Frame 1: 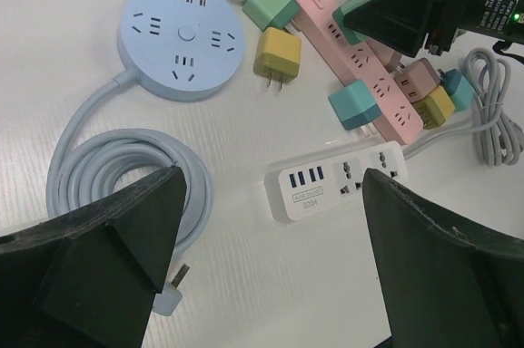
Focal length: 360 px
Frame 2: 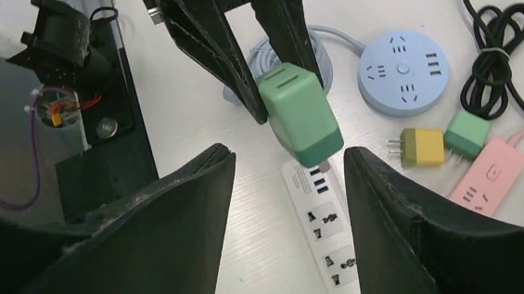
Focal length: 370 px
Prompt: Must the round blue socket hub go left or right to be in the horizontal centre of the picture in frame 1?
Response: Right

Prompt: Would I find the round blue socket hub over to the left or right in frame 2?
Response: Right

